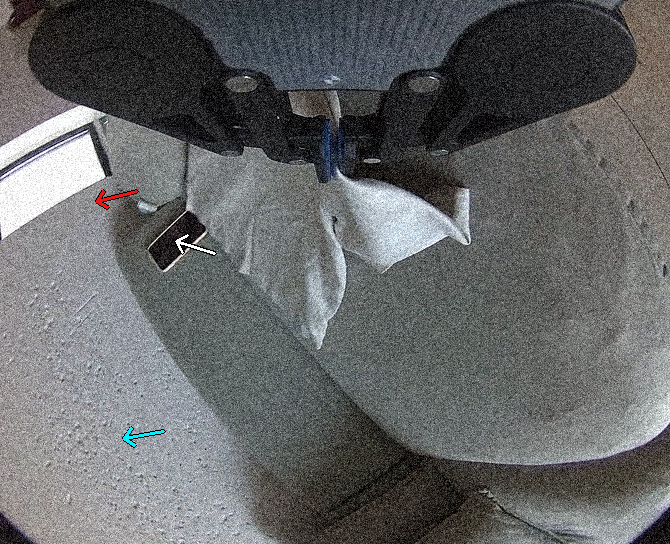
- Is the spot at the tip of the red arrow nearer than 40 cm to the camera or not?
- No.
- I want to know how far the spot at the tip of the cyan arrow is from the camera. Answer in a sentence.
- By my estimate, the spot at the tip of the cyan arrow is 55.2 cm from the camera.
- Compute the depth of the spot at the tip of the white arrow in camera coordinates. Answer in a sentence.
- The camera depth at the spot at the tip of the white arrow is 66.0 cm.
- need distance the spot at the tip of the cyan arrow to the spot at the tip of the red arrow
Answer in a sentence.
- The distance from the spot at the tip of the cyan arrow to the spot at the tip of the red arrow is 73.3 cm.
